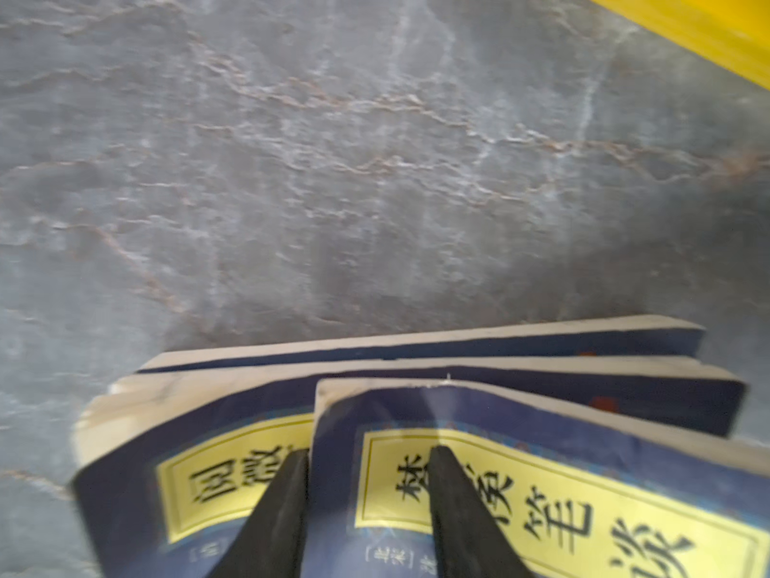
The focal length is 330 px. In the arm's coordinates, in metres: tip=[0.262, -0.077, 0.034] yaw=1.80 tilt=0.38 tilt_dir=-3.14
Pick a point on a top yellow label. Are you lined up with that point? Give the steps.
Top yellow label: pixel (545, 500)
Going straight down, the gripper lands at: (359, 472)
Error right in the picture ≈ 0.049 m
Error up in the picture ≈ -0.002 m
Picture right, in the arm's axes = (cos(yaw), sin(yaw)) = (cos(1.80), sin(1.80)) = (-0.227, 0.974)
Picture up, in the arm's axes = (-sin(yaw), cos(yaw)) = (-0.974, -0.227)
Move = error right × picture right + error up × picture up = 0.049 × (-0.227, 0.974) + (-0.002) × (-0.974, -0.227) = (-0.009, 0.048) m
New position = tip + move = (0.262, -0.077) + (-0.009, 0.048) = (0.253, -0.029) m
Length of the move = √((-0.009)² + 0.048²) = 0.049 m
Lined up (within 0.02 m)? 0.049 ≥ 0.02, so no
